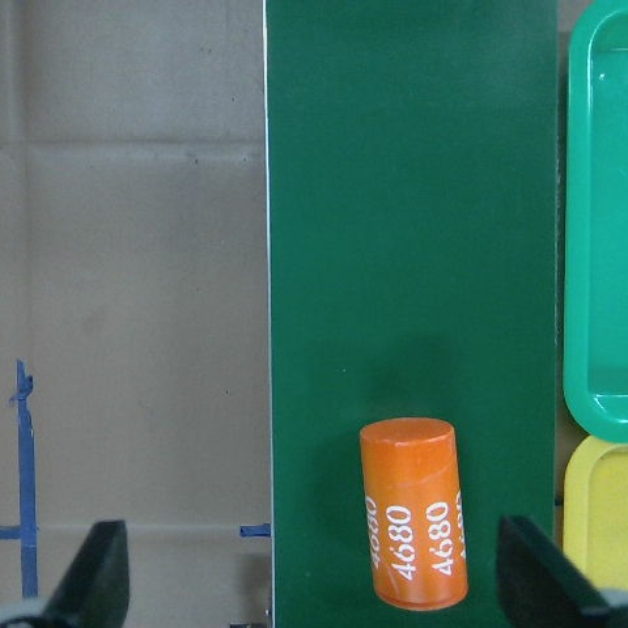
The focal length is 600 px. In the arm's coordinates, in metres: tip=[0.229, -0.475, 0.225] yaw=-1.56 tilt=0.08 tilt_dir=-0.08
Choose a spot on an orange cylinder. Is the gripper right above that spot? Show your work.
Orange cylinder: at (408, 454)
Where the gripper would land: (286, 423)
Error right in the picture ≈ 0.054 m
Error up in the picture ≈ -0.007 m
Picture right, in the arm's axes = (cos(yaw), sin(yaw)) = (cos(-1.56), sin(-1.56)) = (0.011, -1.000)
Picture up, in the arm's axes = (-sin(yaw), cos(yaw)) = (1.000, 0.011)
Move = error right × picture right + error up × picture up = 0.054 × (0.011, -1.000) + (-0.007) × (1.000, 0.011) = (-0.006, -0.054) m
Goal = tip + move = (0.229, -0.475) + (-0.006, -0.054) = (0.223, -0.529) m
Distance to move = √((-0.006)² + (-0.054)²) = 0.054 m
Lined up (within 0.02 m)? 0.054 ≥ 0.02, so no
